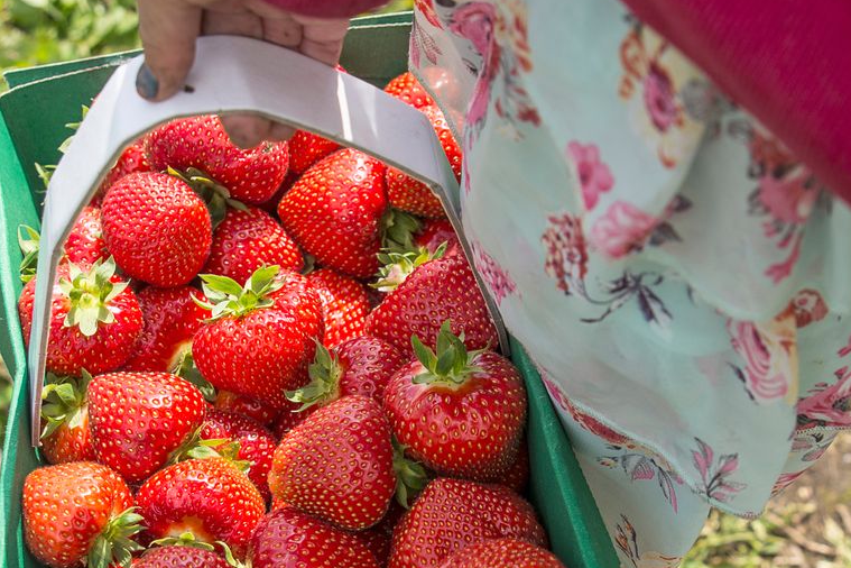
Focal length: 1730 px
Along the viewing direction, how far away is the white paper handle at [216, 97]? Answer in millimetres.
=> 418 mm
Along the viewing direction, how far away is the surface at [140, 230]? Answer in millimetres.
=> 533 mm
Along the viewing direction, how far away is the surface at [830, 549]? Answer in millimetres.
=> 754 mm
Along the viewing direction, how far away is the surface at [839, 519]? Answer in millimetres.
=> 762 mm
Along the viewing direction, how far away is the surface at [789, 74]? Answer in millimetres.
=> 331 mm
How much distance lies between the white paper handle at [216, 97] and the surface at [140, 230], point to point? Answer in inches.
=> 4.8 in
